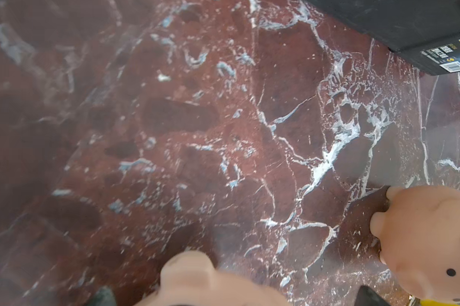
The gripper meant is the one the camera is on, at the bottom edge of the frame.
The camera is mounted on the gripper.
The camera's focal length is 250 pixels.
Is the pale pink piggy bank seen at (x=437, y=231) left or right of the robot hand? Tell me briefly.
Going by the photo, right.
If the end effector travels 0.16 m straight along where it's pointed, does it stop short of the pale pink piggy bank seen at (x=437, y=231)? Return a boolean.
false
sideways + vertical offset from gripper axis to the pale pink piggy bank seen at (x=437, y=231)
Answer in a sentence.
Go 0.198 m right and 0.083 m down.
